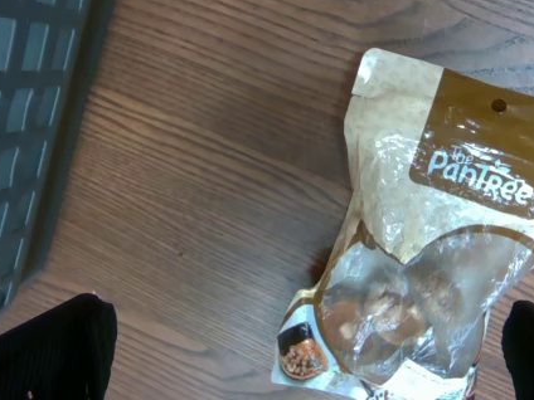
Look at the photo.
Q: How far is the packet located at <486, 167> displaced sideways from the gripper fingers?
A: Something like 95 mm to the right.
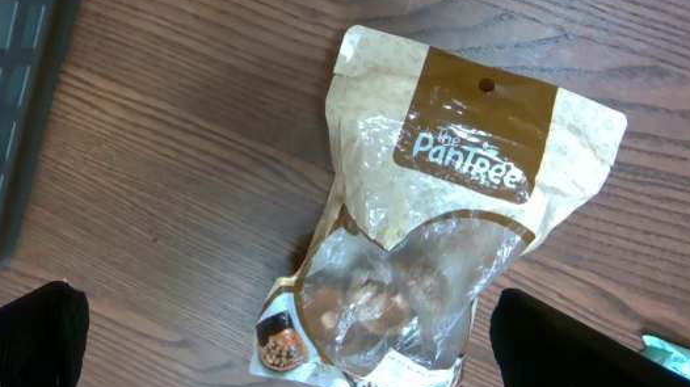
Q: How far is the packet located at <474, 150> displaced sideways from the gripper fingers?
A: Something like 95 mm to the right.
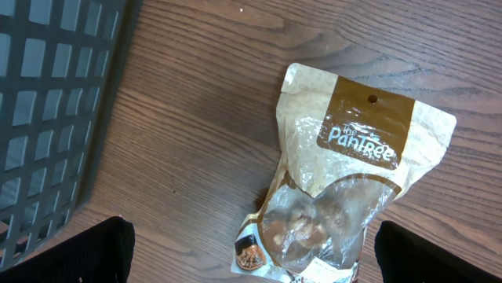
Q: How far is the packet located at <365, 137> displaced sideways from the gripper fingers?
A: Something like 95 mm to the right.
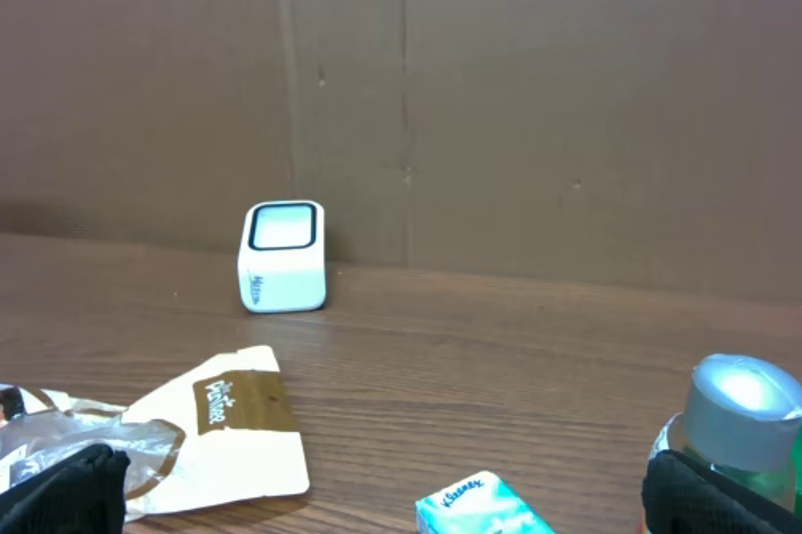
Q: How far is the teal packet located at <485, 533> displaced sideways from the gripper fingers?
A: Something like 45 mm to the right.
